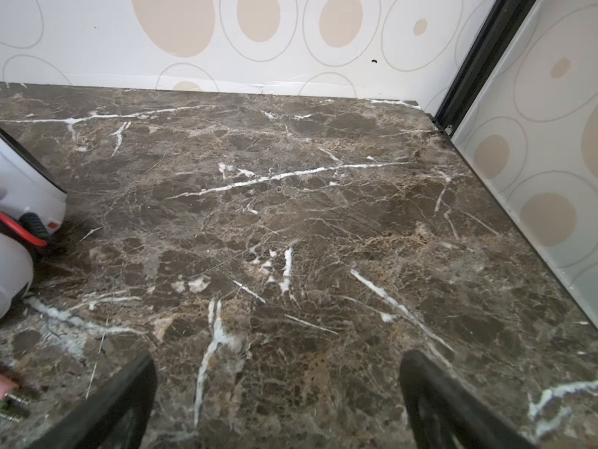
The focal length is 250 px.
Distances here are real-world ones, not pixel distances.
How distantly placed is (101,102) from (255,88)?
0.220m

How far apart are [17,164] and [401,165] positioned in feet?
1.153

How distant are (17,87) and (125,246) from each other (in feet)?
1.177

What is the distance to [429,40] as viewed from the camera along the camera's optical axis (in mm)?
372

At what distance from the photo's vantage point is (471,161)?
417 mm

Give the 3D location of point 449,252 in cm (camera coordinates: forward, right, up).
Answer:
(23.9, 13.4, -2.3)

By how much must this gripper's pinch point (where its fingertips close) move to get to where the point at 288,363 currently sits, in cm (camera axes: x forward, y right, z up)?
(7.1, 0.1, -3.5)

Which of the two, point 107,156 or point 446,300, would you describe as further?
point 107,156

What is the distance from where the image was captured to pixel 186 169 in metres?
0.267

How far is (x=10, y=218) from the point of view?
0.145 m

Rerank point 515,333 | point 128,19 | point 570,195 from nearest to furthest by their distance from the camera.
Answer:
point 515,333 → point 570,195 → point 128,19

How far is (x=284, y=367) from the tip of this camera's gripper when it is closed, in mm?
78

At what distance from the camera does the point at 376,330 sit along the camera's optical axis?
187mm

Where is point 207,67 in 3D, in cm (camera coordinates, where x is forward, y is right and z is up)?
(36.6, -13.8, 22.1)

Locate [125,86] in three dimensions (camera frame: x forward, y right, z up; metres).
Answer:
(0.364, -0.269, 0.199)

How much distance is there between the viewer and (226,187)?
0.257 meters

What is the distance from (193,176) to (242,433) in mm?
216

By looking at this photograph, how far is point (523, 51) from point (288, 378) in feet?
1.490

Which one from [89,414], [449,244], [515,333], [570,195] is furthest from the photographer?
[570,195]

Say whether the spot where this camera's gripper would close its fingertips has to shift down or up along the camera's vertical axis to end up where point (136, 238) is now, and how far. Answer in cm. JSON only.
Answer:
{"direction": "up", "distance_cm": 3.8}

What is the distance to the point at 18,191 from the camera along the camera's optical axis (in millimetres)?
149

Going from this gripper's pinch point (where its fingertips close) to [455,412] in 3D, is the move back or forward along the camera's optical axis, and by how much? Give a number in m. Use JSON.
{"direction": "back", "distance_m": 0.024}

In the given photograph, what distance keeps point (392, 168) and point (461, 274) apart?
0.133 metres

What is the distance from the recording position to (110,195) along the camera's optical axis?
23.2 cm

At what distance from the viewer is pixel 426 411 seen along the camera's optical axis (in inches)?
3.35

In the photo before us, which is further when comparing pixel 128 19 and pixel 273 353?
pixel 128 19

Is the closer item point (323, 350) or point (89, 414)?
point (89, 414)
